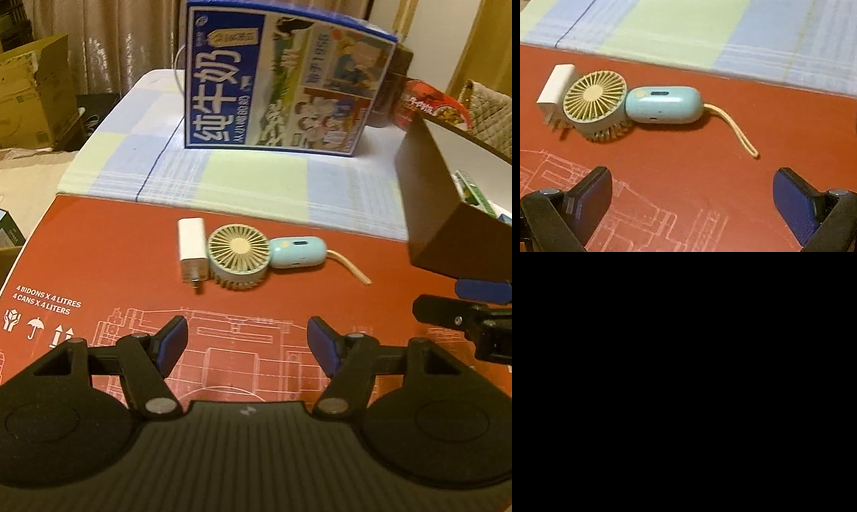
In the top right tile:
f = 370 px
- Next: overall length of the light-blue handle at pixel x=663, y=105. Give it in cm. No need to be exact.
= 7
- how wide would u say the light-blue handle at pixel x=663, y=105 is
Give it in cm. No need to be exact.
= 3
